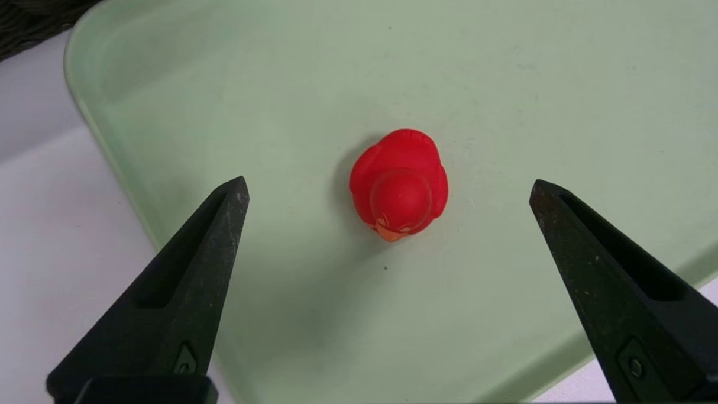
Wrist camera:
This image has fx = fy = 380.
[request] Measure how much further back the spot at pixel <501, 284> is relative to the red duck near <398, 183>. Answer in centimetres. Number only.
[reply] 3.8
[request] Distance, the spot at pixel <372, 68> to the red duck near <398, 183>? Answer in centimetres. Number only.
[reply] 7.9
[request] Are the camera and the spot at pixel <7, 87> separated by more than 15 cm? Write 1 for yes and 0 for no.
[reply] 1
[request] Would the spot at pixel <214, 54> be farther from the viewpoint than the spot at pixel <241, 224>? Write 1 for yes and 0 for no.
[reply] 1
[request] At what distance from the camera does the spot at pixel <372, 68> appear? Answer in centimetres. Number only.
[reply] 20.3
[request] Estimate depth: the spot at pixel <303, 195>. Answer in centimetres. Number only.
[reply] 19.4
